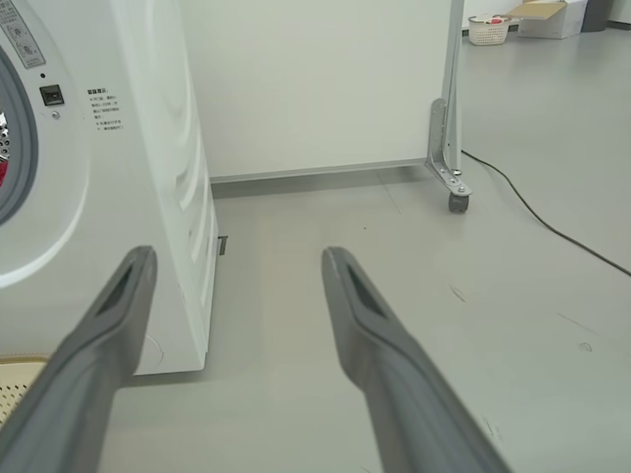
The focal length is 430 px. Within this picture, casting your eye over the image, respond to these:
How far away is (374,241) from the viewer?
36.87 inches

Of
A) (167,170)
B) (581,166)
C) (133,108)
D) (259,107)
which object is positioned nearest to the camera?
(133,108)

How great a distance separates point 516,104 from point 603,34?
4.508 ft

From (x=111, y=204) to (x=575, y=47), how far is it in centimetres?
255.9

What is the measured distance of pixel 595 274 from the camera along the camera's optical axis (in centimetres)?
84.5

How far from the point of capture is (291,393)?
1.999ft

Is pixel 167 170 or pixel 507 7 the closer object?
pixel 167 170

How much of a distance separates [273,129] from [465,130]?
28.12 inches

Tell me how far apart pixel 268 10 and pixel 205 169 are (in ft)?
1.138

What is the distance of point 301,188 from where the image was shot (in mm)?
1148

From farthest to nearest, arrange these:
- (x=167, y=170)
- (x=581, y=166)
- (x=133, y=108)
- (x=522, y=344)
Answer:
1. (x=581, y=166)
2. (x=522, y=344)
3. (x=167, y=170)
4. (x=133, y=108)

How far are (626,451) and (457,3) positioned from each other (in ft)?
2.598

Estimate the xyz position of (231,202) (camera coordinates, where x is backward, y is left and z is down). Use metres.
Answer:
(-1.082, 0.215, -0.088)

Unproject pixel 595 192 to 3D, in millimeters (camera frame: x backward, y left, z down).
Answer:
(-1090, -617, -100)

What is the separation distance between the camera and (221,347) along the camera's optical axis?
671 mm

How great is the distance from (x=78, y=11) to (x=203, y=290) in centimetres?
42.9

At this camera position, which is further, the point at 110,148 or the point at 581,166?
the point at 581,166

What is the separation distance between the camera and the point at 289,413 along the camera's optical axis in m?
0.580

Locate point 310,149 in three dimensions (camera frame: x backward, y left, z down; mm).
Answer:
(-1047, 14, -211)

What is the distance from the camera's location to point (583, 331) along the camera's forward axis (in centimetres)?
73.0

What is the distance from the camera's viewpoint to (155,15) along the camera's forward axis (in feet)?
1.615

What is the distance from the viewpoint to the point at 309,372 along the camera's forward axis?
2.101 ft
